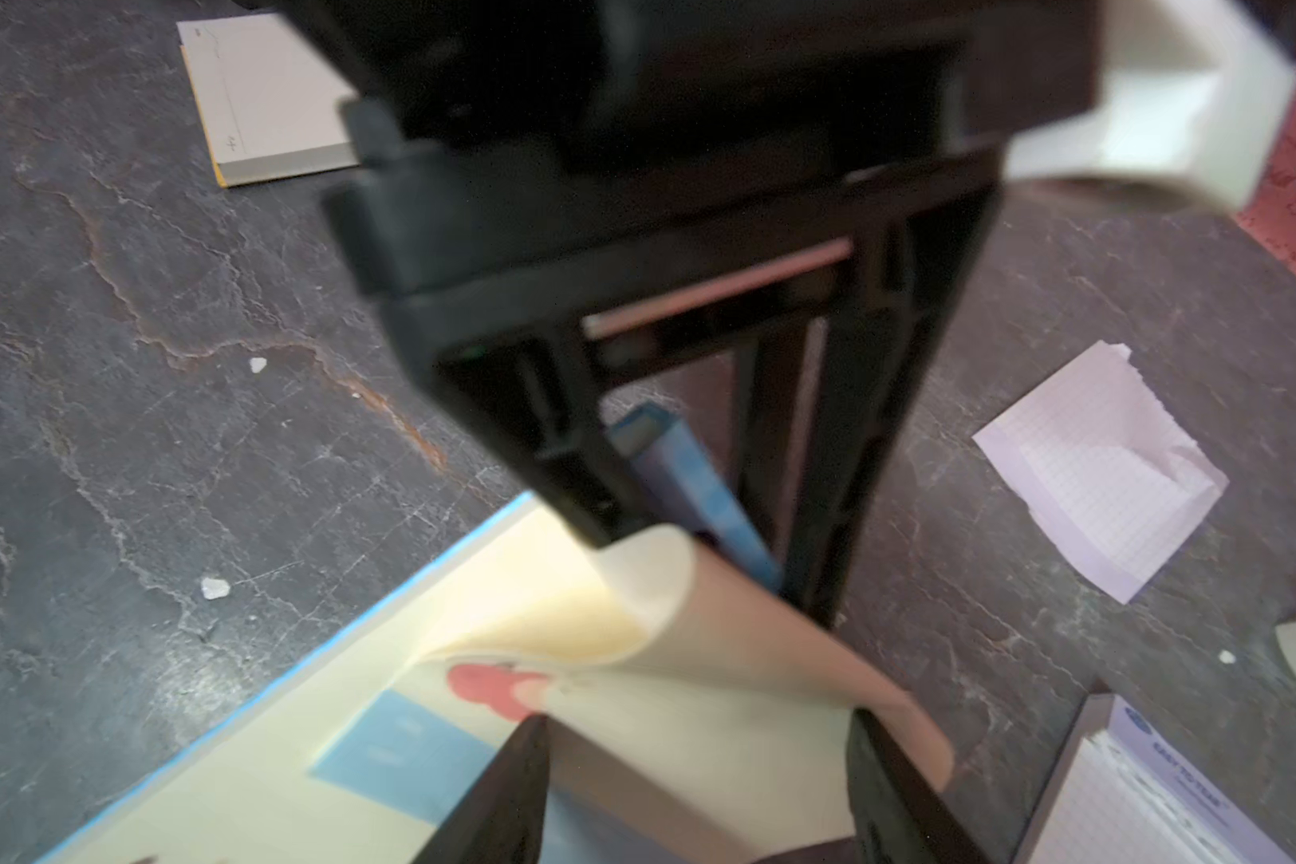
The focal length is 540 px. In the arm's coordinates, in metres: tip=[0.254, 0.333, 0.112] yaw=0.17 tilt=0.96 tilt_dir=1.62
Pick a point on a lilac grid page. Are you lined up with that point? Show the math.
Lilac grid page: at (1117, 482)
Going straight down, the gripper lands at: (689, 750)
Gap right in the image ≈ 0.223 m
Gap up in the image ≈ 0.107 m
Image right, in the arm's axes = (cos(yaw), sin(yaw)) = (cos(0.17), sin(0.17)) = (0.986, 0.169)
Image up, in the arm's axes = (-sin(yaw), cos(yaw)) = (-0.169, 0.986)
Move = gap right × image right + gap up × image up = 0.223 × (0.986, 0.169) + 0.107 × (-0.169, 0.986) = (0.202, 0.143) m
Goal = tip + move = (0.254, 0.333) + (0.202, 0.143) = (0.456, 0.476) m
Distance to move = √(0.202² + 0.143²) = 0.247 m
Lined up (within 0.02 m)? 0.247 ≥ 0.02, so no
